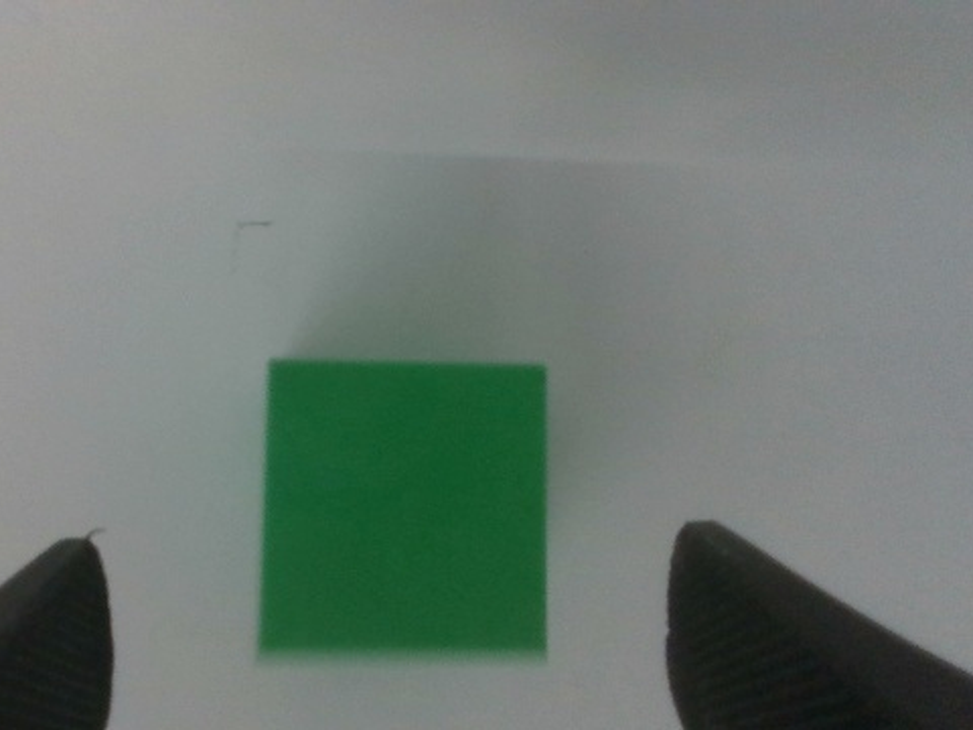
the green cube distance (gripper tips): 3 centimeters
